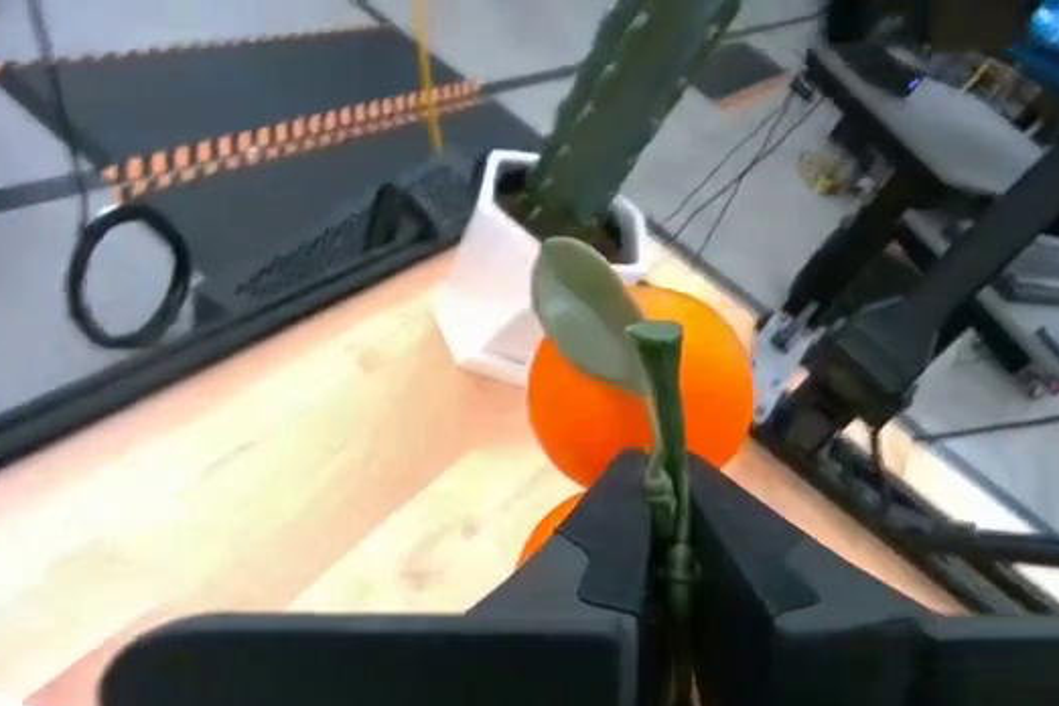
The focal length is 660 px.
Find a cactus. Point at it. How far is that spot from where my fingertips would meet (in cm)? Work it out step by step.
Where the fingertips would meet: at (656, 486), depth ~ 11.0 cm
Cactus: at (660, 33), depth ~ 36.0 cm
Forward = object depth - fingertip depth = 36.0 - 11.0 = 25.0 cm
Right of the fingertips ~ 2.6 cm
Down from the fingertips ~ -20.5 cm
Distance = sqrt(forward**2 + right**2 + down**2) = sqrt(25.0**2 + 2.6**2 + (-20.5)**2) = 32.4 cm
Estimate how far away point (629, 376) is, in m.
0.119
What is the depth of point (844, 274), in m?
1.295
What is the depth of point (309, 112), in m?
2.111
